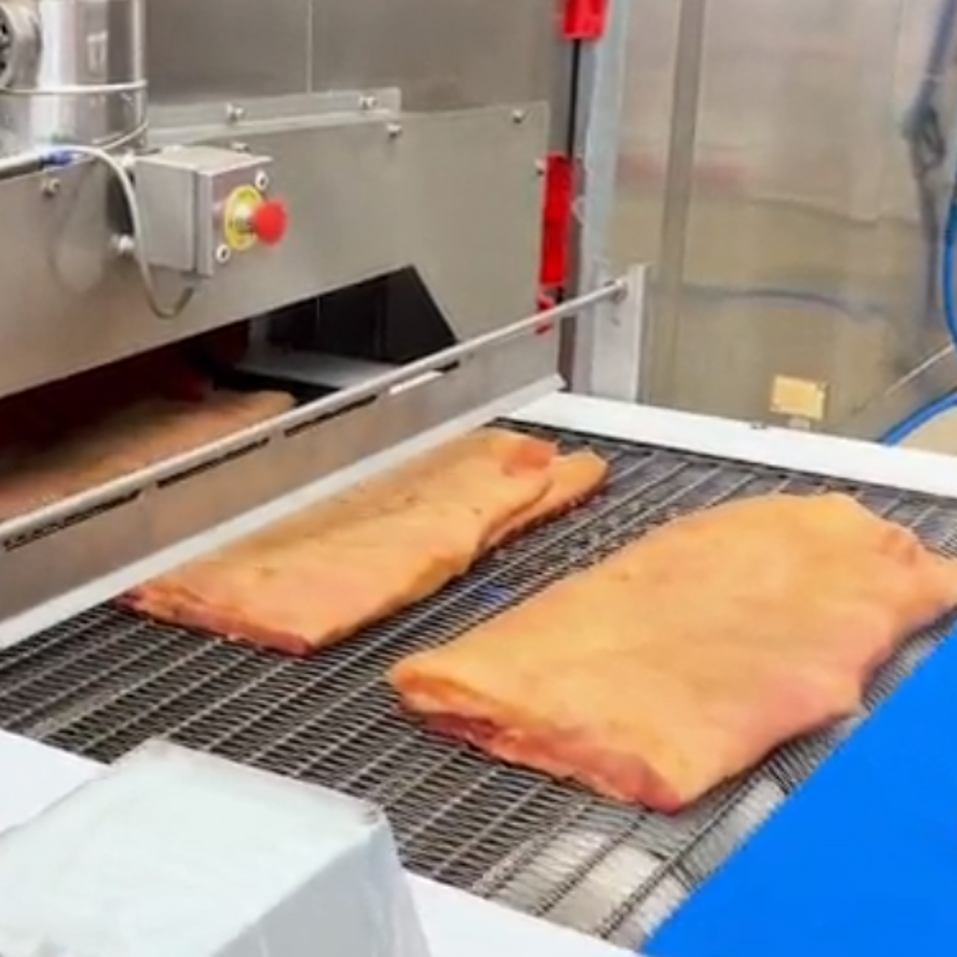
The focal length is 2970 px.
How far do you reckon the meat on conveyor at pixel (689,648) is from the machine control box at pixel (205,206)?
roughly 1.9 feet

Judge whether the white cable at pixel (138,231) lies more than 20 feet away from the camera. Reply YES or NO.
NO

Compute the depth of the meat on conveyor at pixel (689,648) in camera coordinates.
roughly 8.6 feet

